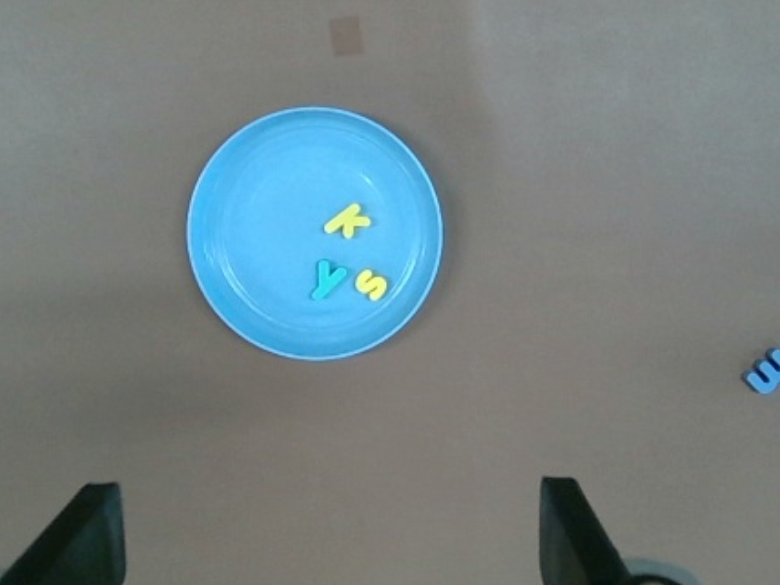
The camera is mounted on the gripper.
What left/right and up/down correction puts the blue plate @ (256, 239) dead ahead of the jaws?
left: 8.9 cm, up: 1.7 cm

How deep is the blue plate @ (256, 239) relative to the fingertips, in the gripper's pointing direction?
approx. 40.4 cm

